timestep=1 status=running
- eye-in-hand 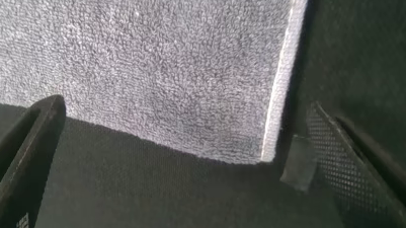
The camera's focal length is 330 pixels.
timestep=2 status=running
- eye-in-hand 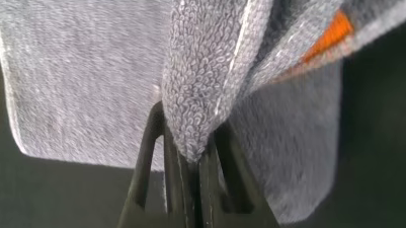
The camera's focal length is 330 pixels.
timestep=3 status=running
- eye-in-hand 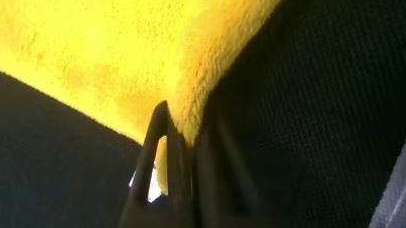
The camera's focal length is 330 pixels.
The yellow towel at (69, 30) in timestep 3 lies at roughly 14 cm from the camera.
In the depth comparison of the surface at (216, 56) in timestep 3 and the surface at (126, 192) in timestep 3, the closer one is the surface at (216, 56) in timestep 3.
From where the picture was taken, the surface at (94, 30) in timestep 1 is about 15 cm away.
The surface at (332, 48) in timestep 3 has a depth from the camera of 12 cm.
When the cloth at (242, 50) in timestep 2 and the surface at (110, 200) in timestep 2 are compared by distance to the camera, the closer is the cloth at (242, 50) in timestep 2.
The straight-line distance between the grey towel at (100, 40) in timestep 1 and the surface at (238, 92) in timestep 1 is 7 cm.
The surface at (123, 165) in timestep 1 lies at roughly 20 cm from the camera.
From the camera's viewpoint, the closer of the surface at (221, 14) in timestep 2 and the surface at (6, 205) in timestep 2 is the surface at (221, 14) in timestep 2.
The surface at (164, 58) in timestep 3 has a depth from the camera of 13 cm.
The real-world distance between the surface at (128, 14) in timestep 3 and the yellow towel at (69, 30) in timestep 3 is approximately 3 cm.
